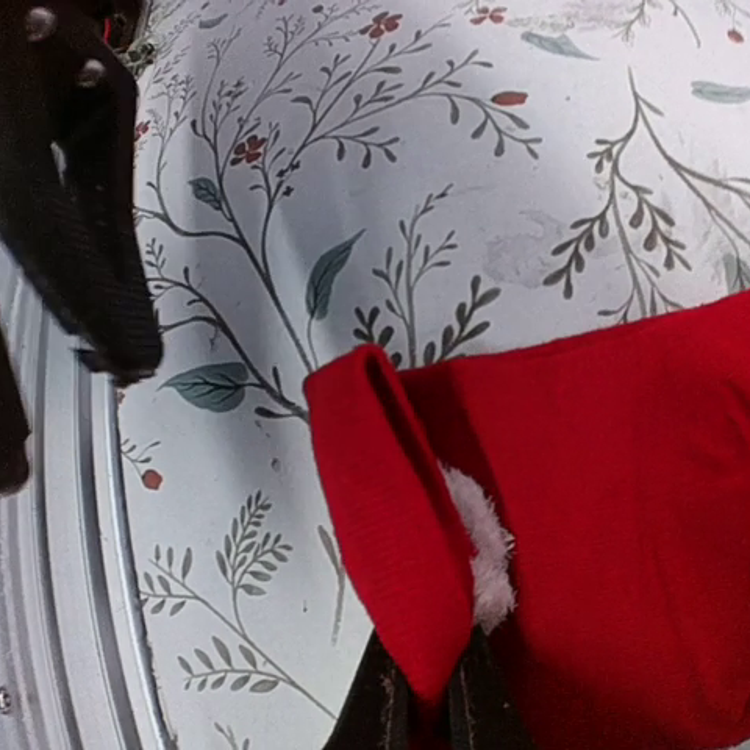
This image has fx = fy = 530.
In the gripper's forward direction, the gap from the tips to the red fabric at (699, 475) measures 1.0 cm.
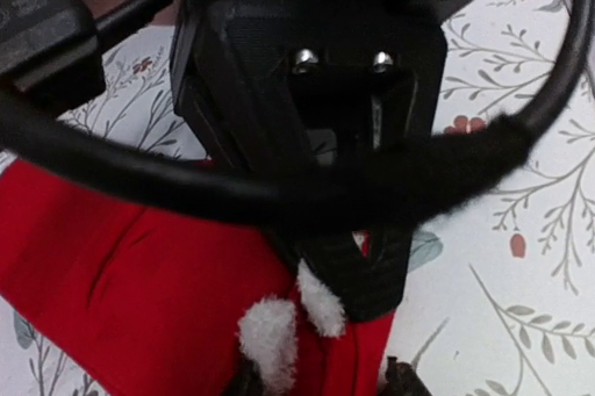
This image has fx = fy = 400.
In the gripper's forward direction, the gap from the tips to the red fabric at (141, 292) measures 2.8 cm.
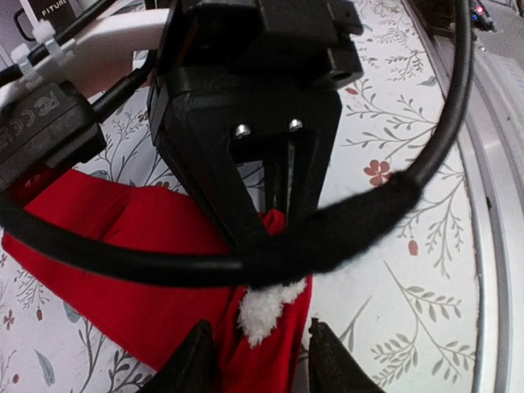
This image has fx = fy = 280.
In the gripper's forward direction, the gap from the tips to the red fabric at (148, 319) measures 1.5 cm.
